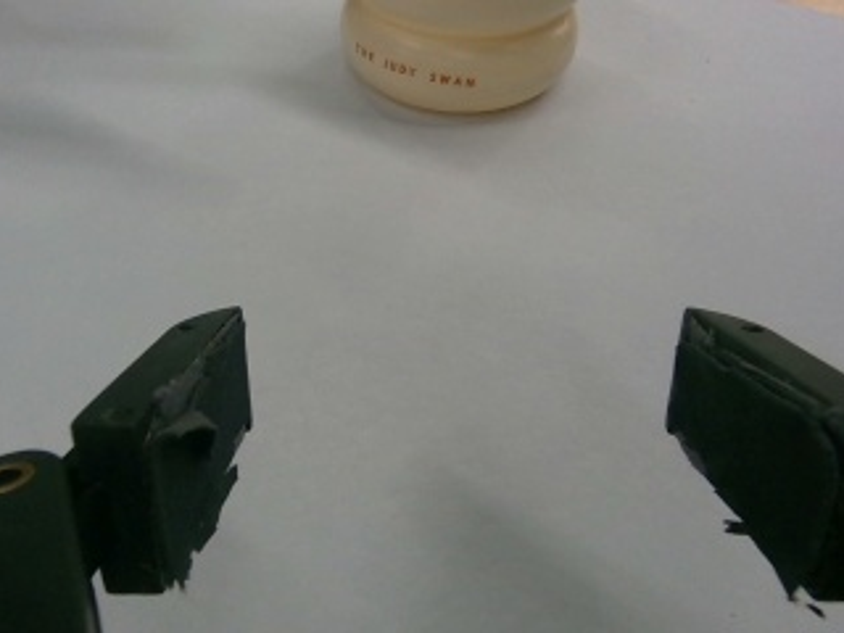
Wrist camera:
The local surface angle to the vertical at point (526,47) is 20 degrees.
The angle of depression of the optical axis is 53 degrees.
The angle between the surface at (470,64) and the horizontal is 70 degrees.
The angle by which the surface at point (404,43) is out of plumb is 21 degrees.
